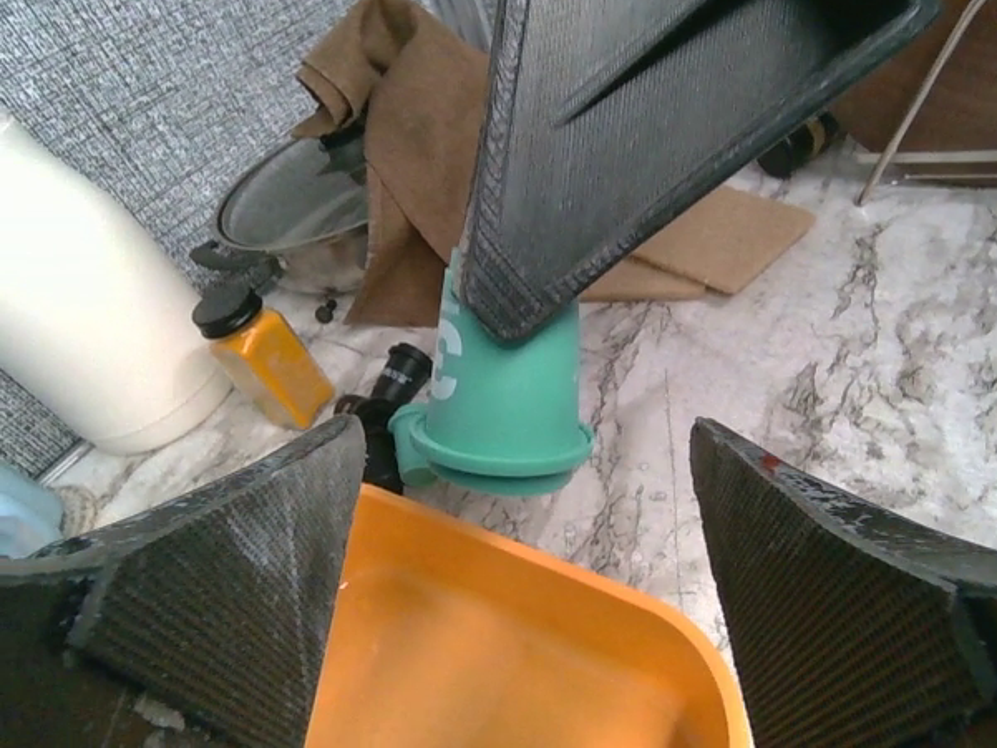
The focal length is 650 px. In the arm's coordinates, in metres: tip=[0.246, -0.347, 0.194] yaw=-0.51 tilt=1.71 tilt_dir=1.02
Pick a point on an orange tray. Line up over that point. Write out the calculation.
Orange tray: pixel (473, 641)
Where the gripper would land: (639, 714)
Gap right in the image ~ -0.076 m
Gap up in the image ~ 0.041 m
Image right, in the arm's axes = (cos(yaw), sin(yaw)) = (cos(-0.51), sin(-0.51)) = (0.873, -0.488)
Image up, in the arm's axes = (-sin(yaw), cos(yaw)) = (0.488, 0.873)
Move = gap right * image right + gap up * image up = -0.076 * (0.873, -0.488) + 0.041 * (0.488, 0.873) = (-0.046, 0.073) m
Target = tip + move = (0.246, -0.347) + (-0.046, 0.073) = (0.200, -0.274) m
Distance to move = sqrt((-0.046)**2 + 0.073**2) = 0.086 m
Lined up already (within 0.02 m)? 0.086 >= 0.02, so no
